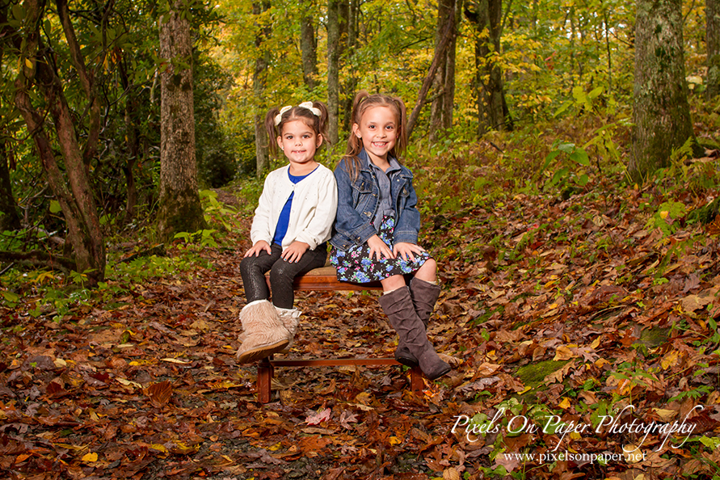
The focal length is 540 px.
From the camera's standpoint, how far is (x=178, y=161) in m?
8.44

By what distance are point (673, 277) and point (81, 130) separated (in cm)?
774

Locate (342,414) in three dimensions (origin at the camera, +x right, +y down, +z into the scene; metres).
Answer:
(-0.10, 1.02, 3.15)

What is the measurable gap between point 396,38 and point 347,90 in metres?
3.84

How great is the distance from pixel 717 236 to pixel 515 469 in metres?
2.58

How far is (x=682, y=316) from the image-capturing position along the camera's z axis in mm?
3136

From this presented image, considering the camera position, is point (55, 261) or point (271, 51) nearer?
point (55, 261)

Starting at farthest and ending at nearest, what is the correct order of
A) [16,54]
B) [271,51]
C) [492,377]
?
[271,51] > [16,54] > [492,377]

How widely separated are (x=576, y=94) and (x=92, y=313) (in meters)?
5.50

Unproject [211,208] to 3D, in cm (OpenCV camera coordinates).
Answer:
(-280, -60, 1015)

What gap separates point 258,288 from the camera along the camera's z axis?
3460 millimetres

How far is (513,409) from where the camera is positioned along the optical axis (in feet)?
9.57

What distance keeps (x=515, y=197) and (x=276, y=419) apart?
5.16 metres

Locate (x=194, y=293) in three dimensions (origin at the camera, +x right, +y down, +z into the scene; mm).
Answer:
(-1891, 613, 6163)

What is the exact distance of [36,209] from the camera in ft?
25.8

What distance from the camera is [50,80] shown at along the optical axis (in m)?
5.14

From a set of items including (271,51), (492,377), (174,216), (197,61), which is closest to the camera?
(492,377)

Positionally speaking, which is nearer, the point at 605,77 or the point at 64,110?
the point at 64,110

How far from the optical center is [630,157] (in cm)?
597

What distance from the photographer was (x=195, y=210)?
338 inches

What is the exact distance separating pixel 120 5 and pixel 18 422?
25.2 ft

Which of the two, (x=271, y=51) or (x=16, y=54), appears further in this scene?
(x=271, y=51)

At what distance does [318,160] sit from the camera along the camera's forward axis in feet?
44.4
